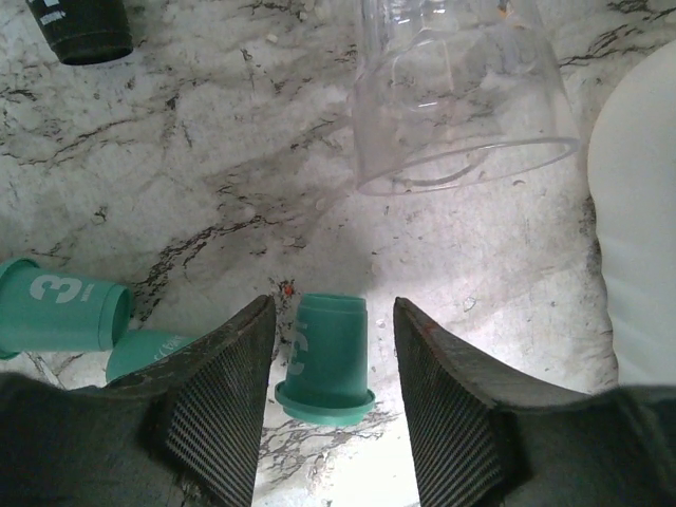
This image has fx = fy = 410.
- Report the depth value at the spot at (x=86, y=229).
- 16.1 centimeters
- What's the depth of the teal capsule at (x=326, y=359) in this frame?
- 13.8 centimeters
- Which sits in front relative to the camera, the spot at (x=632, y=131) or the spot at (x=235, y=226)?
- the spot at (x=632, y=131)
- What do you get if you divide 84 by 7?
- Dividing 84 by 7 gives 12.
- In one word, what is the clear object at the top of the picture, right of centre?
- Cup
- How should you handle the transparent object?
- Grip it gently and keep it steady, since it could crack or slip if squeezed too hard.
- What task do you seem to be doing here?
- I seem to be picking up a small green capsule from a marble-patterned surface.
